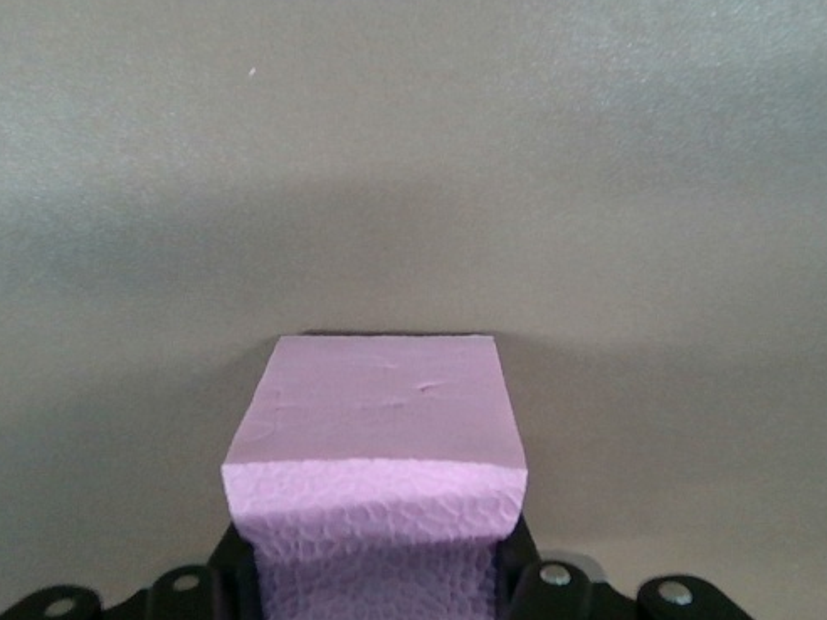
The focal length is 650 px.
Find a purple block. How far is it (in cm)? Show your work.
Pixel: (375, 467)
Edges: (229, 506), (520, 506)
Apparent size = 520 - 229 = 291 px
Real size ≈ 5.4 cm
Distance from the camera = focal length × real size / apparent size = 650 × 5.4 / 291 = 12.1 cm
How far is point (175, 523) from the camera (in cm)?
20.2
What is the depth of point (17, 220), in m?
0.184
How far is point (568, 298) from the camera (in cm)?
18.2
